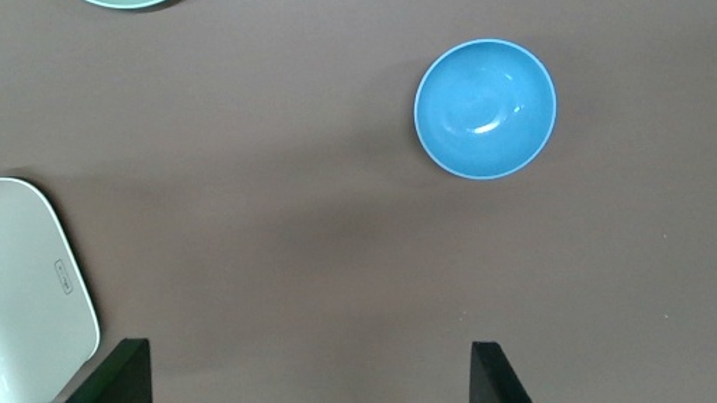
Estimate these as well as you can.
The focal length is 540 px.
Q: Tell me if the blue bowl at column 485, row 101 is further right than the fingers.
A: Yes
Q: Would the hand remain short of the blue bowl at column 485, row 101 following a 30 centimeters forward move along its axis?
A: Yes
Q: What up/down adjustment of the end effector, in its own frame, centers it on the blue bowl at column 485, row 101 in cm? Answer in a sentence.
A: In the wrist camera image, the vertical offset of the blue bowl at column 485, row 101 from the gripper's pointing line is 7.6 centimeters up.
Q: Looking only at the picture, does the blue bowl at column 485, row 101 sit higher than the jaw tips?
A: Yes.
